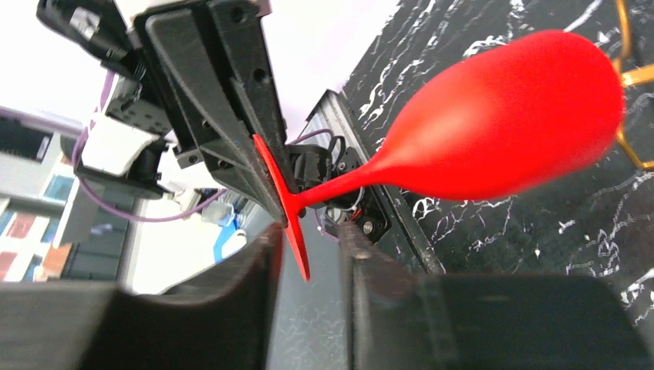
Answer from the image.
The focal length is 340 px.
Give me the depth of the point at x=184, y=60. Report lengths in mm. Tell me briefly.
Somewhere near 169 millimeters.
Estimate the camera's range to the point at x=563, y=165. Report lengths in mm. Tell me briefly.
Somewhere near 147 millimeters.
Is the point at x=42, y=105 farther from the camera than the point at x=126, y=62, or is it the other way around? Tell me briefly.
I think the point at x=42, y=105.
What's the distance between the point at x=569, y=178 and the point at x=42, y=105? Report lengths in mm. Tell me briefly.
It's about 853 millimeters.
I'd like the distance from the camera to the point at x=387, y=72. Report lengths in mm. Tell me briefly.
That's 599 millimeters.
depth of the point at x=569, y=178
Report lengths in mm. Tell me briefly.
It's about 313 millimeters away.
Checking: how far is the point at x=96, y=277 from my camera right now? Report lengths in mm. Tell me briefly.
About 2104 millimeters from the camera.
